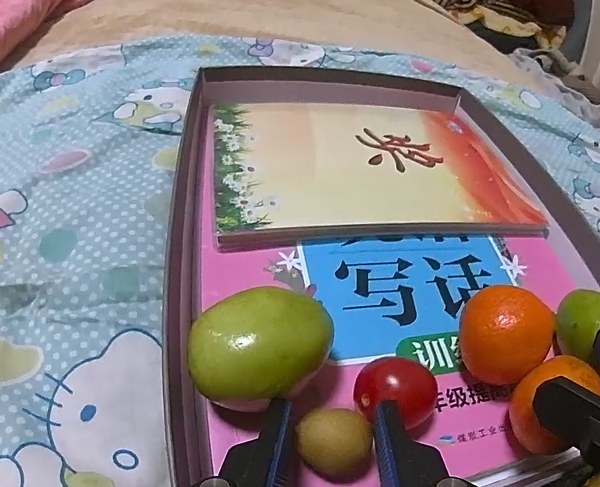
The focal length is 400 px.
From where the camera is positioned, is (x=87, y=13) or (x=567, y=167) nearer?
(x=567, y=167)

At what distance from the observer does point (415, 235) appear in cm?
21.0

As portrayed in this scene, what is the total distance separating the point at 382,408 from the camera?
10.5cm

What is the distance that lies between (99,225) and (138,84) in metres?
0.19

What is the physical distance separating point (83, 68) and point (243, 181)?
26.0 cm

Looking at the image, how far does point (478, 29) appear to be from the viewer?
128.6cm

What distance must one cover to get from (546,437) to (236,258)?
0.15 m

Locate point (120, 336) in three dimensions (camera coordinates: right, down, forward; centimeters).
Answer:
(-7.5, 3.6, 15.2)

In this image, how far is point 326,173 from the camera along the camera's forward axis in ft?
0.74

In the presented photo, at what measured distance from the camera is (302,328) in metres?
0.12

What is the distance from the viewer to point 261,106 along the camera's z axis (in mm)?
282

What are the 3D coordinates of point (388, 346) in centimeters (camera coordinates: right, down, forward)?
(3.7, 4.2, 16.0)

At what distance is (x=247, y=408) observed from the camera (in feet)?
0.39

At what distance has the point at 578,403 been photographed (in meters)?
0.09

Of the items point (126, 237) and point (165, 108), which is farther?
point (165, 108)

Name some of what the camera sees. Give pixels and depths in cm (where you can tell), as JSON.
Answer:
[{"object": "red cherry tomato", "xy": [395, 391]}, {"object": "shallow grey tray", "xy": [184, 228], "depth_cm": 17.6}, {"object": "green fruit", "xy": [259, 348], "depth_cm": 11.6}, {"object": "small yellow fruit", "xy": [333, 443], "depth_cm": 11.0}]

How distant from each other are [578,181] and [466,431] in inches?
10.10

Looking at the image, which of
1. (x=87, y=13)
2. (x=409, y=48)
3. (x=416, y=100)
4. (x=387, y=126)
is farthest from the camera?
(x=87, y=13)
